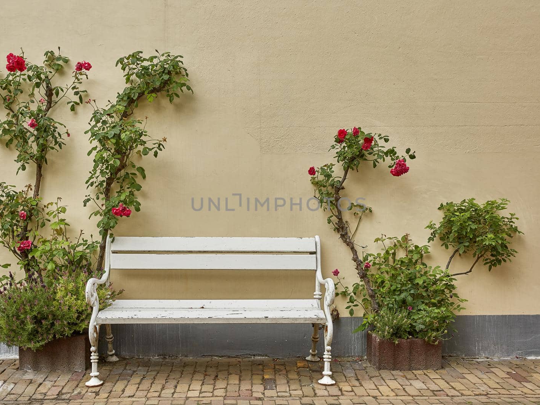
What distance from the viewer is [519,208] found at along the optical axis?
13.9ft

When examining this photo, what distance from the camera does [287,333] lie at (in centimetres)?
415

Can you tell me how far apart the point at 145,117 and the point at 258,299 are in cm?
186

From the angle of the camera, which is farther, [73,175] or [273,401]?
[73,175]

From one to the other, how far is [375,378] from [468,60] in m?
2.87

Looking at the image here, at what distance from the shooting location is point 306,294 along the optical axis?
4.16 m

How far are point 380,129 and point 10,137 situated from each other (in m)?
3.20

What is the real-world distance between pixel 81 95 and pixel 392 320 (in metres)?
3.22

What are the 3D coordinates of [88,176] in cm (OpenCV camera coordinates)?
(-157, -23, 415)

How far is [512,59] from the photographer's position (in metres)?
4.26

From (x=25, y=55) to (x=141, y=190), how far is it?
60.2 inches

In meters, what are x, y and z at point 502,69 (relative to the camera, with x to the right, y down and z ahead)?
(2.10, -1.20, 4.25)

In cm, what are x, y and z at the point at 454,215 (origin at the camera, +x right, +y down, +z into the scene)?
(158, 11, 407)

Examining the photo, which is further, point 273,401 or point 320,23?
point 320,23

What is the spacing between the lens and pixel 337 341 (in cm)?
417

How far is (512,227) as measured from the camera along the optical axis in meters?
4.16

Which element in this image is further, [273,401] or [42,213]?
[42,213]

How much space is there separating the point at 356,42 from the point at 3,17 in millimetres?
3067

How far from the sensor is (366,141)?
13.1ft

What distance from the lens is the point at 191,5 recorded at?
164 inches

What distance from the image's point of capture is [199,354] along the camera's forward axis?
4127mm
